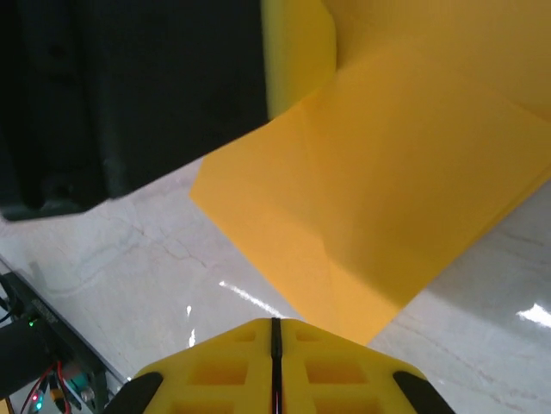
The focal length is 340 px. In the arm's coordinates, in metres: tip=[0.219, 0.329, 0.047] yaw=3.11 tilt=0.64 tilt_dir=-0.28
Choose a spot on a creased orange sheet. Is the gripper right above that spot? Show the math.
Creased orange sheet: pixel (350, 198)
Spot straight below the gripper: (337, 279)
Offset right in the image ≈ 0.003 m
Offset up in the image ≈ 0.031 m
Image right, in the arm's axes = (cos(yaw), sin(yaw)) = (cos(3.11), sin(3.11)) = (-1.000, 0.032)
Image up, in the arm's axes = (-sin(yaw), cos(yaw)) = (-0.032, -1.000)
Move = offset right · image right + offset up · image up = 0.003 · (-1.000, 0.032) + 0.031 · (-0.032, -1.000) = (-0.004, -0.031) m
New position = tip + move = (0.219, 0.329) + (-0.004, -0.031) = (0.215, 0.298) m
Distance to move = √((-0.004)² + (-0.031)²) = 0.031 m
Lined up (within 0.02 m)? 0.031 ≥ 0.02, so no
